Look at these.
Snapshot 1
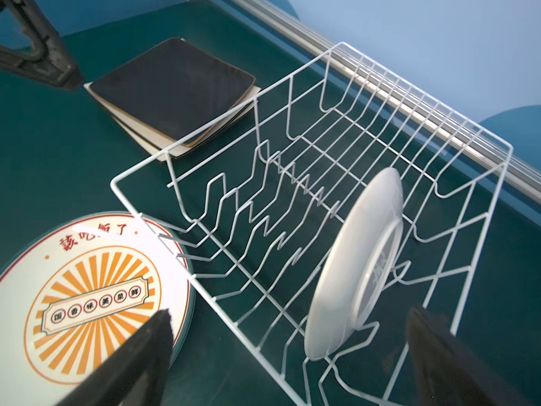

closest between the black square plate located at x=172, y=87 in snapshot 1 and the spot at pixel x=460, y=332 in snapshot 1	spot at pixel x=460, y=332 in snapshot 1
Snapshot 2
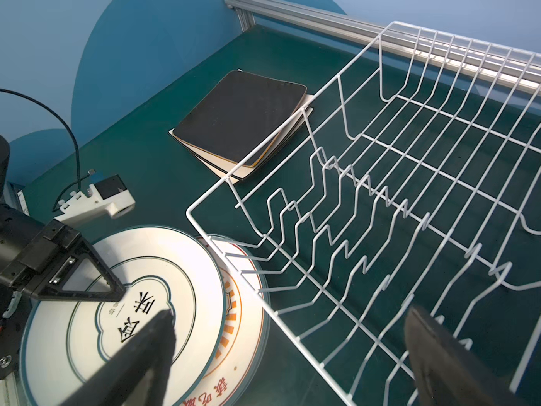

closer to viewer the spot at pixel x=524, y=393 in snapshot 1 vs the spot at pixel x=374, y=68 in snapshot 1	spot at pixel x=524, y=393 in snapshot 1
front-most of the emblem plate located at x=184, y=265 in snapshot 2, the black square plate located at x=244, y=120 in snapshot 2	emblem plate
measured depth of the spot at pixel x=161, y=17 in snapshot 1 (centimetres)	60.9
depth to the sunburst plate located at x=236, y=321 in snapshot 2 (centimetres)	33.5
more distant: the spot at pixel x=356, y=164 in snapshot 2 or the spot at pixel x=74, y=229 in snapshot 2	spot at pixel x=356, y=164 in snapshot 2
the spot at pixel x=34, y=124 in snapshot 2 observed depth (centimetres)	59.1
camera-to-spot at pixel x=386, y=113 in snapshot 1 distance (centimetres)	49.9
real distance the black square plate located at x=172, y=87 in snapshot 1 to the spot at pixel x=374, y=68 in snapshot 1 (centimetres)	38.6
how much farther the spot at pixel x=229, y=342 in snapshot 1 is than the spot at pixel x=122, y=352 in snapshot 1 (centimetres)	23.9
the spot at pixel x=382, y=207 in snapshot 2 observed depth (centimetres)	35.9
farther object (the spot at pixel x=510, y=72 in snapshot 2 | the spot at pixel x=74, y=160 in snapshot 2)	spot at pixel x=74, y=160 in snapshot 2
